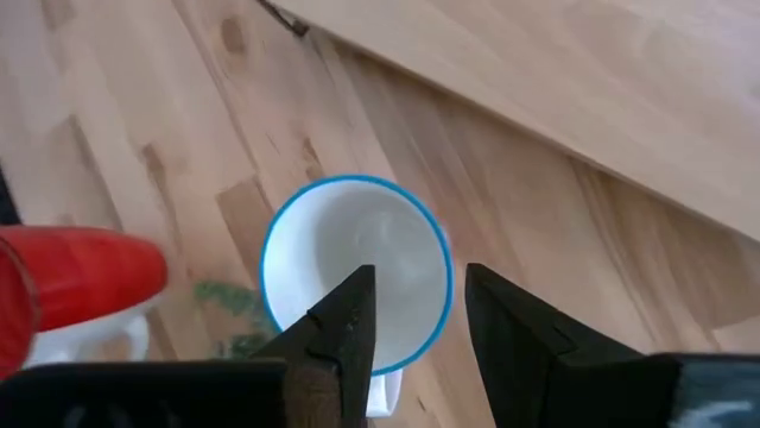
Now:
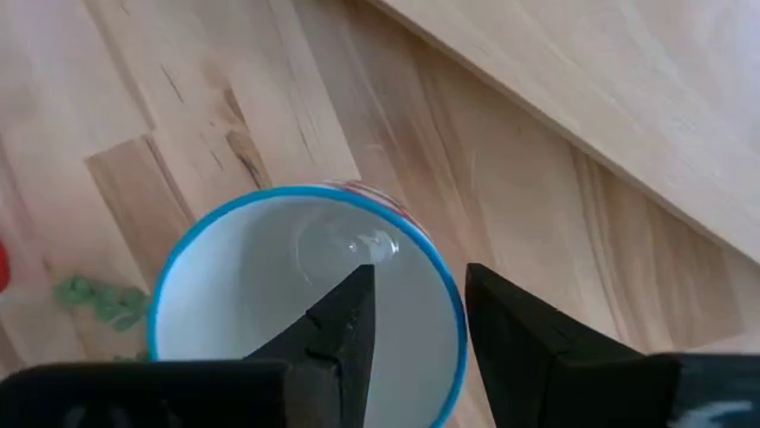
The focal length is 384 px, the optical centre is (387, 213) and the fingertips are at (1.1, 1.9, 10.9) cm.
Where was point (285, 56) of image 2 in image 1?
[344, 112]
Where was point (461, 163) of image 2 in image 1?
[481, 180]
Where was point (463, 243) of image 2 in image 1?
[490, 244]
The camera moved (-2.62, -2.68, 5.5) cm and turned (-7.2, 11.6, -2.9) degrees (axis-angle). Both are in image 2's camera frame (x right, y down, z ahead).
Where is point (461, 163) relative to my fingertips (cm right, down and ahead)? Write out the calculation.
Match in image 1: (481, 180)
Lens distortion: small
Corrected for the turn = (481, 180) rotated by (7.2, -11.6, 2.9) degrees = (405, 135)
Parallax in x = 405 - 461 = -56 px
Pixels from centre = 405 - 387 = 18 px
Depth = (focal length × move right - pixels from centre × move ahead) / parallax = (384 × (-2.62) - 18 × 5.5) / (-56) = (-1006.08 - 99) / (-56) = -1105.08 / (-56) = 19.7 cm
Right of the camera = (x - centre x) × depth / focal length = (461 - 387) × 19.7 / 384 = 3.8 cm
Down from the camera = (y - centre y) × depth / focal length = (163 - 213) × 19.7 / 384 = -2.6 cm
Offset = (right, down, depth) - fingertips = (3.8, -2.6, 19.7) - (1.1, 1.9, 10.9) = (2.7, -4.5, 8.8) cm
If I closed now, would that point be between the fingertips? no
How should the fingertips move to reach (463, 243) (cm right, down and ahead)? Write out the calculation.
Match in image 1: (490, 244)
Lens distortion: small
Corrected for the turn = (490, 244) rotated by (7.2, -11.6, 2.9) degrees = (409, 198)
Parallax in x = 409 - 463 = -54 px
Pixels from centre = 409 - 387 = 22 px
Depth = (focal length × move right - pixels from centre × move ahead) / parallax = (384 × (-2.62) - 22 × 5.5) / (-54) = (-1006.08 - 121) / (-54) = -1127.08 / (-54) = 20.9 cm
Right of the camera = (x - centre x) × depth / focal length = (463 - 387) × 20.9 / 384 = 4.1 cm
Down from the camera = (y - centre y) × depth / focal length = (243 - 213) × 20.9 / 384 = 1.6 cm
Offset = (right, down, depth) - fingertips = (4.1, 1.6, 20.9) - (1.1, 1.9, 10.9) = (3.0, -0.3, 10.0) cm
If I closed now, would that point be between the fingertips? no
